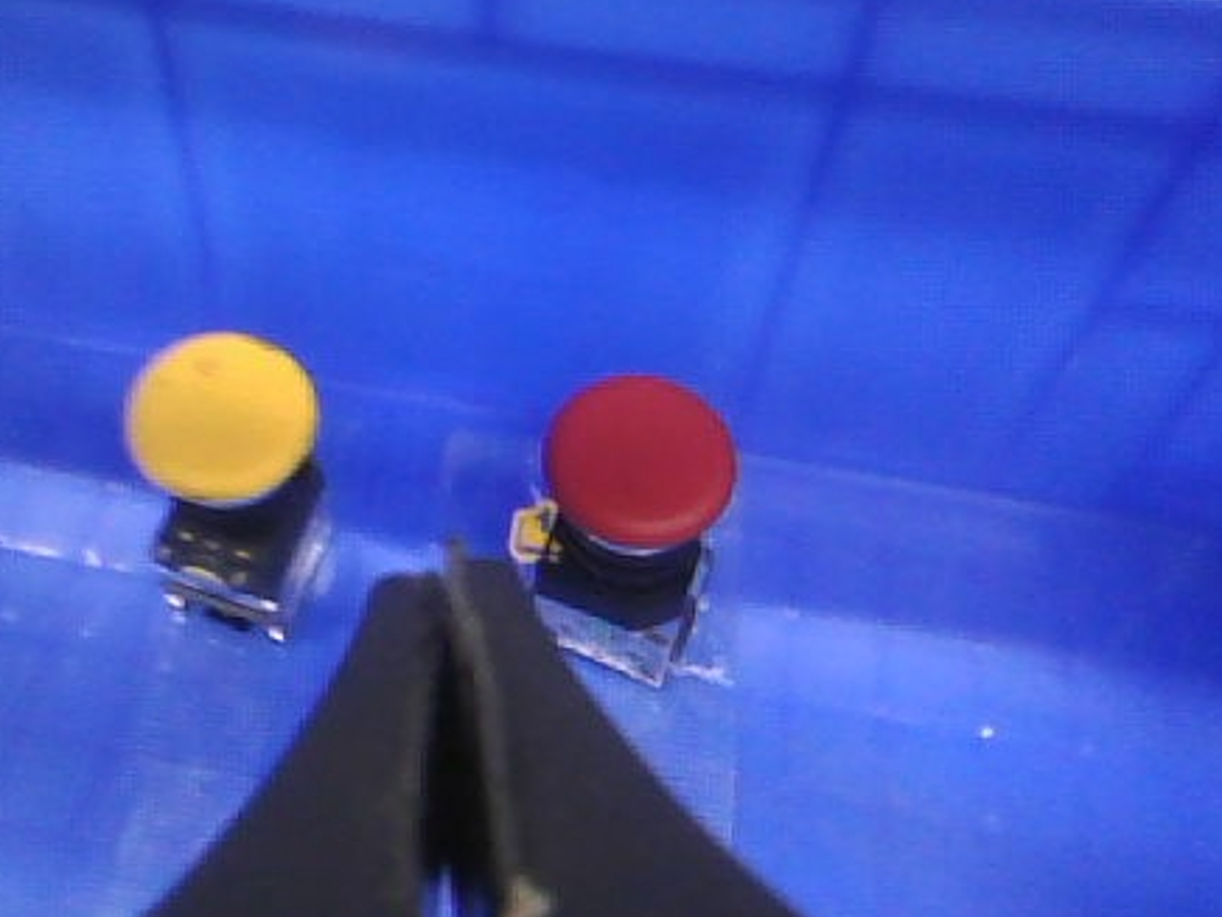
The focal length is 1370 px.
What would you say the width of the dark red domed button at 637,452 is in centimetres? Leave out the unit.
3.7
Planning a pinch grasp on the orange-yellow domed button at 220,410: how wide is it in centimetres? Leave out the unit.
3.7
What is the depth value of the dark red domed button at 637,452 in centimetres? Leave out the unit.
26.6
